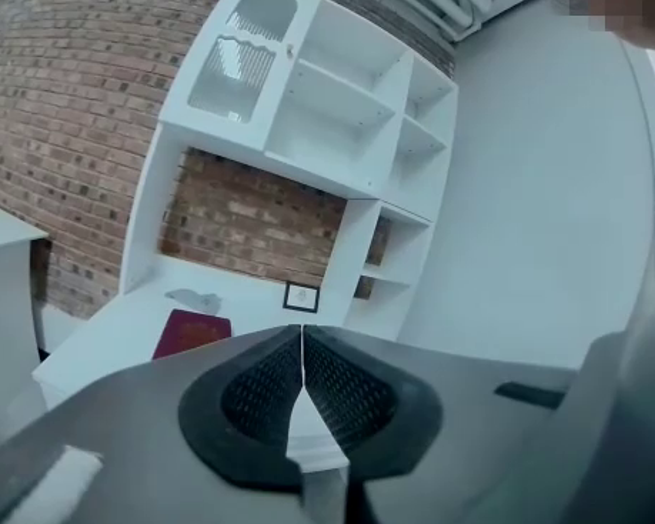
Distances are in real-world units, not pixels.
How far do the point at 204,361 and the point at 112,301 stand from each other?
0.638 m

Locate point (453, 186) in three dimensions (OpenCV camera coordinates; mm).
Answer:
(723, -400, 1101)

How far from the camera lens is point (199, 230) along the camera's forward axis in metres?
0.769

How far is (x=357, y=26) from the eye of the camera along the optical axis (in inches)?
20.17

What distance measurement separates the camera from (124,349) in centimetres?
33.2

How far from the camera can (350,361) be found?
0.081 metres

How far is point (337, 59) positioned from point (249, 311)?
1113 mm

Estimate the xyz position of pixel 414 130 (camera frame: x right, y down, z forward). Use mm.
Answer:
(354, -493, 719)

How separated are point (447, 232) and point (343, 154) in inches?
28.00

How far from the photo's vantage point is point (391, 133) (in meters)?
0.665

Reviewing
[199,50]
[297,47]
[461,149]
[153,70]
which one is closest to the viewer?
[199,50]

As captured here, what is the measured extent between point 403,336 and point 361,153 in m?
1.023

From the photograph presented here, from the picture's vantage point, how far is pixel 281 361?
9.1 cm

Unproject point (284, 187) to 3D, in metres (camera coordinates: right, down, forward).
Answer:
(-0.178, -0.311, 0.853)

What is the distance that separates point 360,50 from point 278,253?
0.952 m

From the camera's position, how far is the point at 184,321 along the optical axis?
460mm

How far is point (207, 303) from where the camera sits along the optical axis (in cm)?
63.1

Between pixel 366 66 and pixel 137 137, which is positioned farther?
pixel 366 66

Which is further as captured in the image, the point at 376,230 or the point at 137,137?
the point at 376,230

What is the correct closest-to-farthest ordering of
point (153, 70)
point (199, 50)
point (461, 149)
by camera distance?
point (199, 50) → point (153, 70) → point (461, 149)

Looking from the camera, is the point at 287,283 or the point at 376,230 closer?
the point at 287,283

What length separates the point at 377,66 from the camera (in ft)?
2.330

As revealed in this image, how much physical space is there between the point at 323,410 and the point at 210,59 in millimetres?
737
